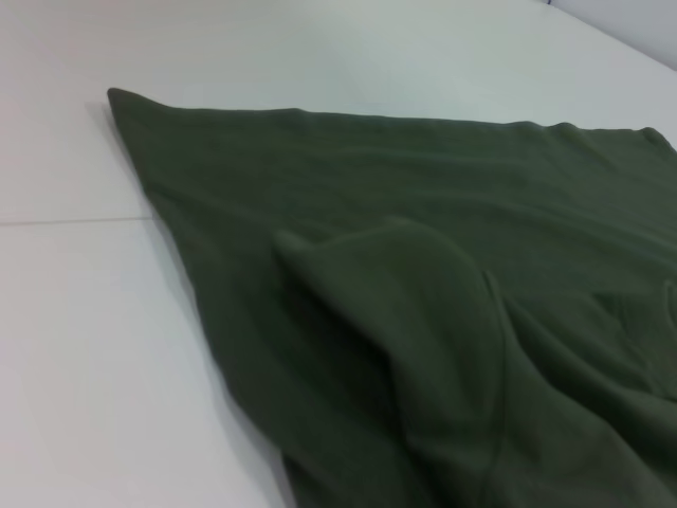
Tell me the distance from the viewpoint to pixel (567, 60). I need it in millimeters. 828 millimetres, roughly.
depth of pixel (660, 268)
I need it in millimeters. It's about 413 millimetres away.
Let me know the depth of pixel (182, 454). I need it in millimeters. That's 227 millimetres.
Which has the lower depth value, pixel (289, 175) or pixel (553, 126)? pixel (289, 175)
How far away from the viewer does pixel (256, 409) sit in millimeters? Around 246 millimetres.
